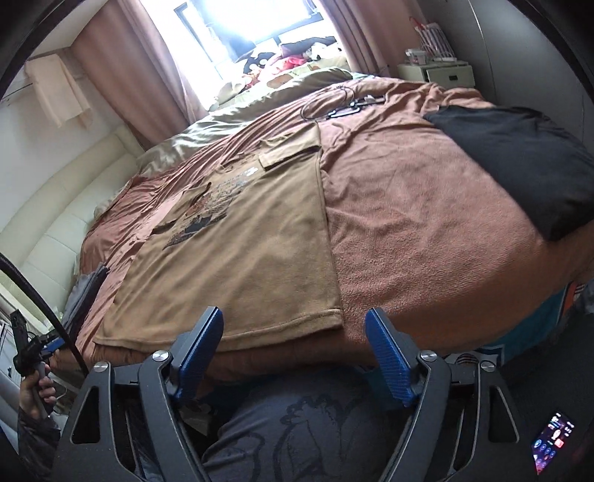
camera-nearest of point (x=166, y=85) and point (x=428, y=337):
Point (x=428, y=337).
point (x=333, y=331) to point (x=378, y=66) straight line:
185 centimeters.
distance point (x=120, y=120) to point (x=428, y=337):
252 centimeters.
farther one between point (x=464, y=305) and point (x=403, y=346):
Point (x=464, y=305).
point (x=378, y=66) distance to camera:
124 centimeters.
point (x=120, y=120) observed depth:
146 centimeters.
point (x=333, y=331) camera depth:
20 centimeters.
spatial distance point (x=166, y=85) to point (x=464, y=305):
211 centimeters.
